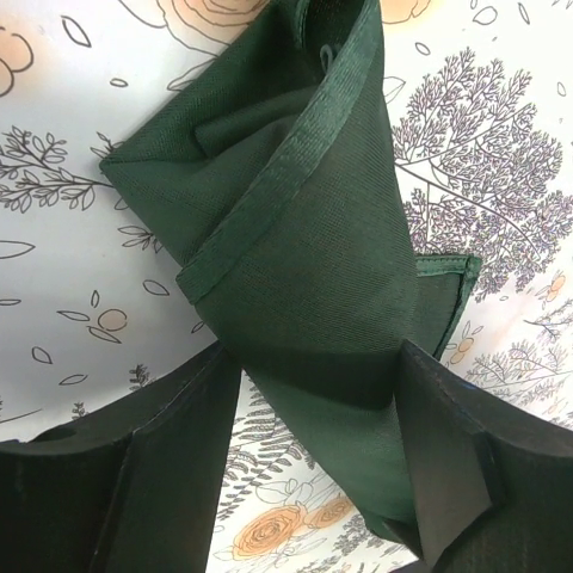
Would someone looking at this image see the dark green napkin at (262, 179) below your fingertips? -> No
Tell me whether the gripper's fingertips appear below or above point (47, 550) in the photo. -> Above
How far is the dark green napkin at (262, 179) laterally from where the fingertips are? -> Left by 1.0 centimeters
